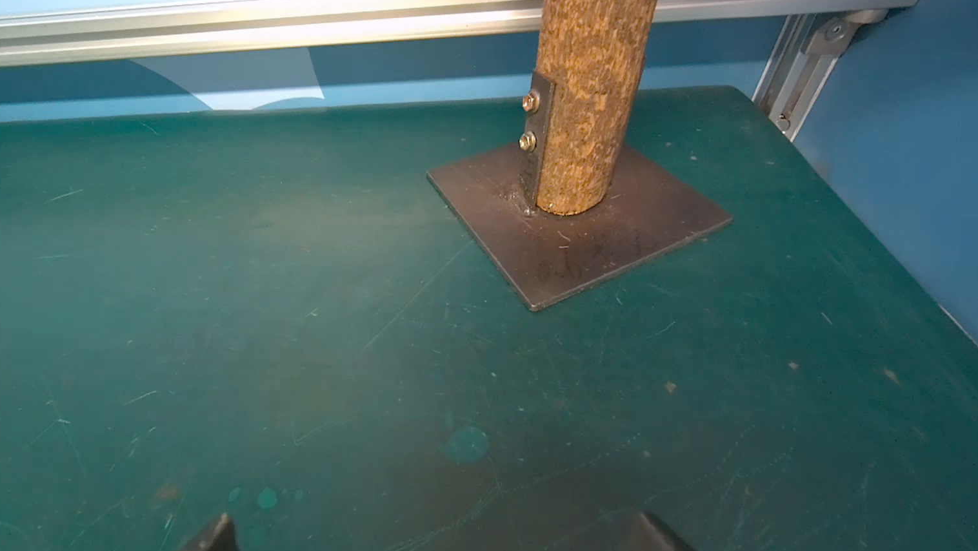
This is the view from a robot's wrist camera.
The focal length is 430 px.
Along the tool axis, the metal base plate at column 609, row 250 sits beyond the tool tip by 7.4 inches.
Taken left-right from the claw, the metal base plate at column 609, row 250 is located 4.4 inches right.
